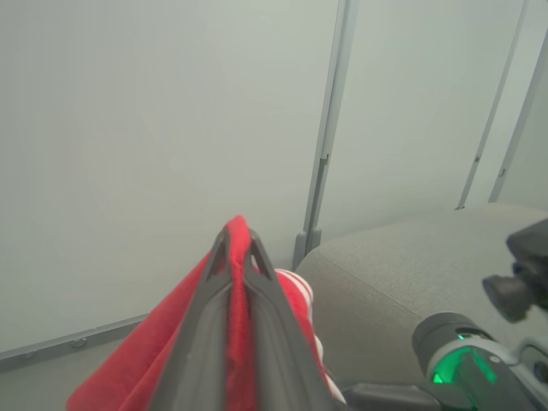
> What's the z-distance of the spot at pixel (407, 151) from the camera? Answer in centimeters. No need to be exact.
118 cm.
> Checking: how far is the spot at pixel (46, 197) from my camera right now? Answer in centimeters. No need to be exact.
51 cm.
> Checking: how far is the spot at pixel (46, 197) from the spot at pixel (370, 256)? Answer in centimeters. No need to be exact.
68 cm.
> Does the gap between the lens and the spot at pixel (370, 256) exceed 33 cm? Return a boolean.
True
